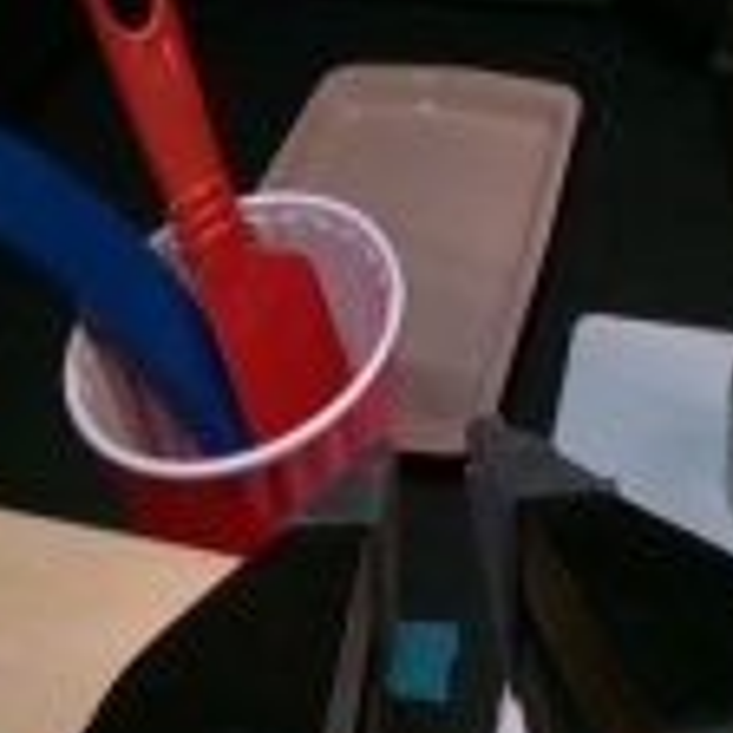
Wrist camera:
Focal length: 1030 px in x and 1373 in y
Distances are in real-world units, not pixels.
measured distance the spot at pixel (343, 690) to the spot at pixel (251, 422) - 22.5 cm
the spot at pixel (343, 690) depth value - 8.8 cm
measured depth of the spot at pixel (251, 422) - 31.0 cm
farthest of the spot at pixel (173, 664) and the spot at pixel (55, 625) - the spot at pixel (55, 625)
